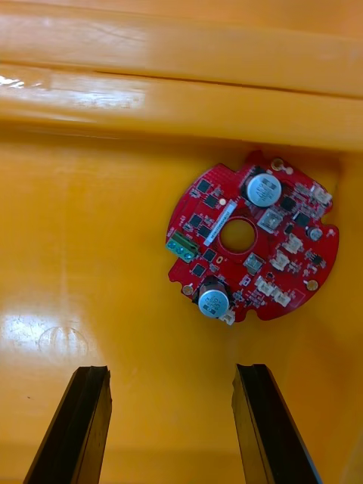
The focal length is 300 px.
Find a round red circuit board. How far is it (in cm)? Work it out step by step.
Pixel: (279, 227)
Edges: (191, 300), (313, 179)
Size in pixels = √((313 - 191)² + (300 - 179)²) = 172 px
Real size ≈ 9.1 cm
Distance from the camera = focal length · real size / size in pixels = 300 · 9.1 / 172 = 15.9 cm
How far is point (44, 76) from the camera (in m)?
0.085
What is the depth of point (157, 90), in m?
0.087
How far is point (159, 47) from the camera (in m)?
0.083
